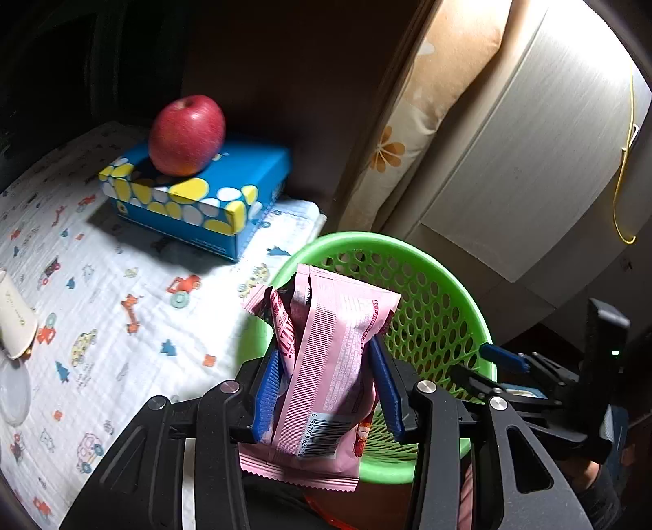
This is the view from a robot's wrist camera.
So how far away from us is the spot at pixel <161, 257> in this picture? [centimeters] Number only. 25.8
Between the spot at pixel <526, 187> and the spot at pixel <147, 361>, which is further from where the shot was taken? spot at pixel <526, 187>
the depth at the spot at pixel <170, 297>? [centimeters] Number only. 23.3
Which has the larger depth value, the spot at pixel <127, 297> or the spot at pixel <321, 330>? spot at pixel <127, 297>
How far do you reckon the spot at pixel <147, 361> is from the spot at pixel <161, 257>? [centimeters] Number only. 13.0
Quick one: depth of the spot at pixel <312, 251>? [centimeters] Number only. 25.4
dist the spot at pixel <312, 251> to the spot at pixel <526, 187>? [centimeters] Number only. 52.8
